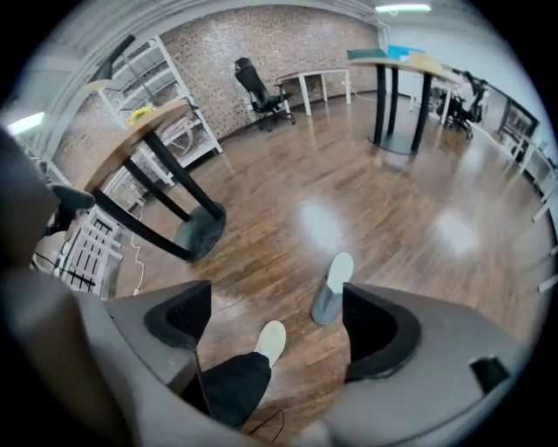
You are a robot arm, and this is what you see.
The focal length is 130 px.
Prompt: Which is farther from the spot the photo was taken from, the slipper at (x=334, y=289) or point (x=215, y=133)?
Response: point (x=215, y=133)

Prompt: What's the z-distance of point (x=254, y=269) from the camera?
Response: 0.75 meters

Prompt: quick q: point (x=364, y=115) under 3 meters from the cam? Write 1 for yes and 0 for no.
Response: 1

